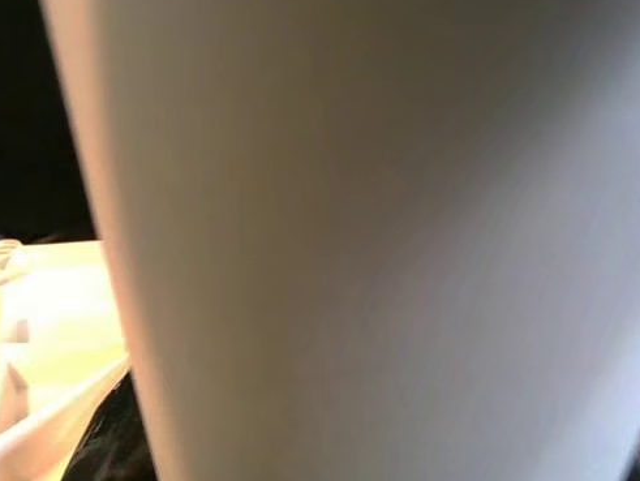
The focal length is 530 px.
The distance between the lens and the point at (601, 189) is 5 cm.
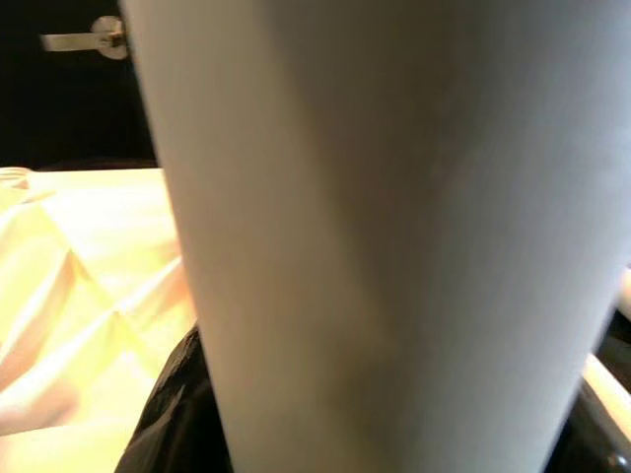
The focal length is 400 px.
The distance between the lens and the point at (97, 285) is 29 cm.
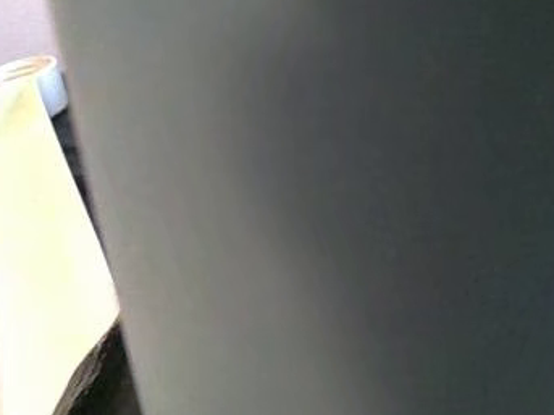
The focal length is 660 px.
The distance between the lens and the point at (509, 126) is 4 cm.
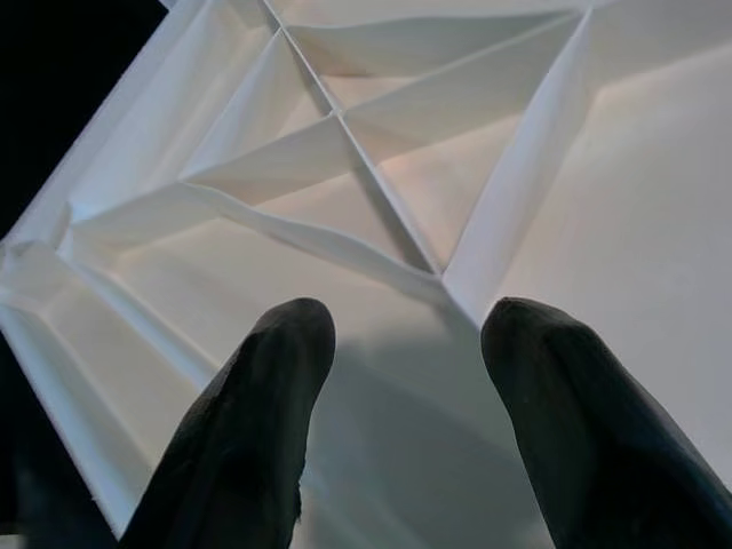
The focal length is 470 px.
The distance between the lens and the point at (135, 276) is 24 cm.
